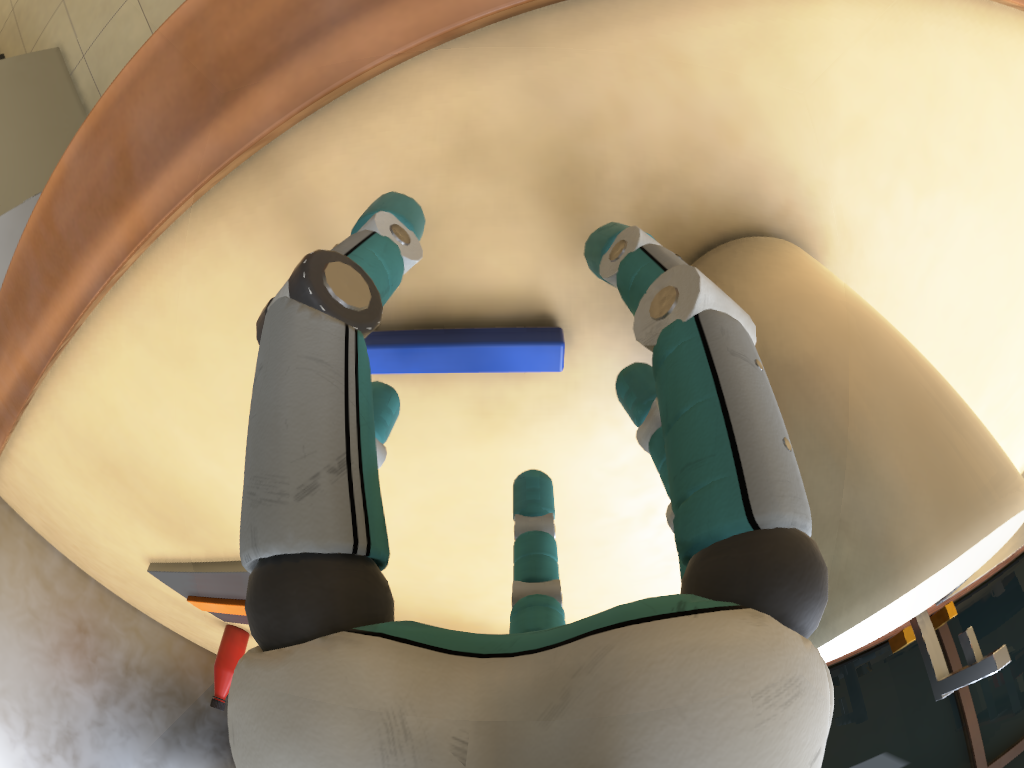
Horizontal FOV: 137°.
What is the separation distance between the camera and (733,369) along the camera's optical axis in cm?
5.6

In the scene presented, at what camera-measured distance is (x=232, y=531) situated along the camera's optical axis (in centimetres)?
32.3

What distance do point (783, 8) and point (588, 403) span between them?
20.5cm

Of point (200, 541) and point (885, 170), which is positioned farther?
point (200, 541)

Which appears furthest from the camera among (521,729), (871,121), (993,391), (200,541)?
(200,541)

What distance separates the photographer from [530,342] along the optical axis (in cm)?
17.6

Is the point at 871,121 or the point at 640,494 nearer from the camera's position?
the point at 871,121

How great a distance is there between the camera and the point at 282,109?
0.357 ft

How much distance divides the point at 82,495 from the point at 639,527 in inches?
24.51

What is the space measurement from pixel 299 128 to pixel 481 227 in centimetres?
8.4

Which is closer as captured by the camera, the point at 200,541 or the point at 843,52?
the point at 843,52

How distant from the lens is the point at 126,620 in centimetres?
64.4

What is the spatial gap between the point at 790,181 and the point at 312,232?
202 millimetres

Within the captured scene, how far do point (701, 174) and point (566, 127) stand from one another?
0.183 feet

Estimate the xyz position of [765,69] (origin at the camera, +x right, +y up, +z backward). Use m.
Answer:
(0.096, 0.119, -0.112)

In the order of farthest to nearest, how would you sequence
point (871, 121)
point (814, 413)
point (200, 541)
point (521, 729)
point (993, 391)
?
point (200, 541), point (993, 391), point (871, 121), point (814, 413), point (521, 729)

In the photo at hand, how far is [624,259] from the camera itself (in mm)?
96

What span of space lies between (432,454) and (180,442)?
0.195 meters

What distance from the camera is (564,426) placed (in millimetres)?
228

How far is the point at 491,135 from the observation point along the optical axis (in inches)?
5.37

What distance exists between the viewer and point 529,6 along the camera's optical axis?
0.324 ft

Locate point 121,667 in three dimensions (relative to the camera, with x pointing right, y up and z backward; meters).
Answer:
(-0.953, -0.692, -0.565)

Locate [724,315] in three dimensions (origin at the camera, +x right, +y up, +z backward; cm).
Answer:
(3.5, 1.1, -6.5)
